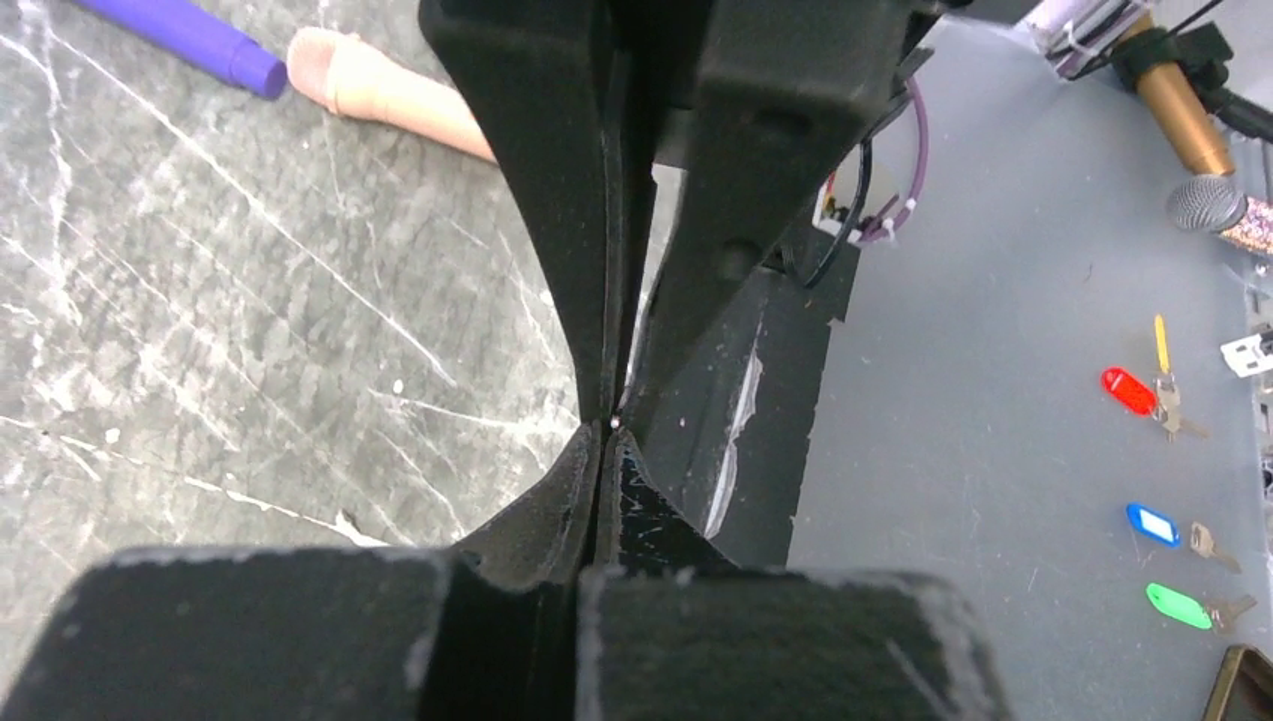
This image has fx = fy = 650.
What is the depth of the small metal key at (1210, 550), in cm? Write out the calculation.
True span: about 4.3 cm
Opposite edges: (1191, 531), (1231, 571)
Apparent span = sqrt((1231 - 1191)^2 + (571 - 531)^2) = 57 px
Distance from the camera = focal length * true span / apparent span = 650 * 4.3 / 57 = 49.0 cm
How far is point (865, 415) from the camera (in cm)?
44.1
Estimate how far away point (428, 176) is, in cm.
42.3
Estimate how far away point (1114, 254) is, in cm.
55.4
